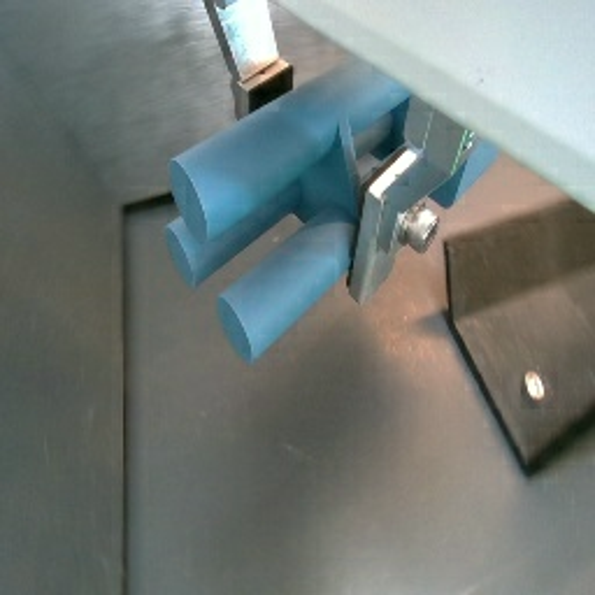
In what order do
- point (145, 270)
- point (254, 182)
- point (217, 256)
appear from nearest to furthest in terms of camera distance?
1. point (254, 182)
2. point (217, 256)
3. point (145, 270)

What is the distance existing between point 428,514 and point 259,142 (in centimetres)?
16.3

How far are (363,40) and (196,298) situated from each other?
0.200 metres

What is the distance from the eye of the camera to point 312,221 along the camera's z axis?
0.127 m

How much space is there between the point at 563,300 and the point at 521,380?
62 mm

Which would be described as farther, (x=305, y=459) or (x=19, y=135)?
(x=19, y=135)

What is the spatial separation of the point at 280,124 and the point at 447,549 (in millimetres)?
170

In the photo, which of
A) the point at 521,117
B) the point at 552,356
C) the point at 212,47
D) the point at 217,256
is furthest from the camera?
the point at 212,47

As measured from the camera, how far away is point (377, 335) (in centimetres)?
23.6

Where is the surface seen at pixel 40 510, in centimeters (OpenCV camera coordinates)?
(-10.8, 6.8, 15.5)

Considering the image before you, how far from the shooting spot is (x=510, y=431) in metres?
0.199

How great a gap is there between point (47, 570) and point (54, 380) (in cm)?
6.7

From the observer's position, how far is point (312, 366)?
0.743 ft

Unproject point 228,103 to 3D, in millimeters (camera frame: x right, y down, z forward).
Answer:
(-49, -118, 290)

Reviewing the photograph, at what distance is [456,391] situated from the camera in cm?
21.7

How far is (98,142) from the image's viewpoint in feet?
0.902

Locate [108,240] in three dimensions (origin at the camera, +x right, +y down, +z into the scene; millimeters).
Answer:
(-129, -31, 255)

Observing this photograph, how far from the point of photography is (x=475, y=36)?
6.0cm

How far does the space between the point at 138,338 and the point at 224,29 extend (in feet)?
0.531

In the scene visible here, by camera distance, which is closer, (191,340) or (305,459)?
(305,459)

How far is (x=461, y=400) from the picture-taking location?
0.214 m

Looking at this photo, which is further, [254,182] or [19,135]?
[19,135]

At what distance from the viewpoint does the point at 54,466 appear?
166 mm
